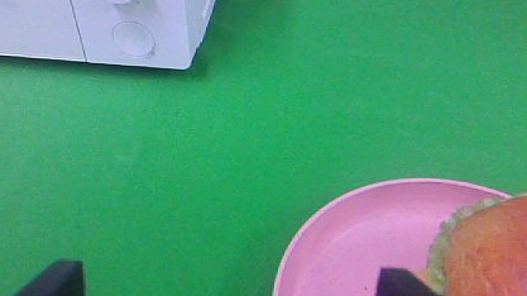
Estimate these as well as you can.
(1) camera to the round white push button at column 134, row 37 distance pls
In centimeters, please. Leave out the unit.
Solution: 51.2
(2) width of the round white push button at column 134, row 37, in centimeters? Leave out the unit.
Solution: 3.3
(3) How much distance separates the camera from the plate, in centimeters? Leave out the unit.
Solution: 42.6
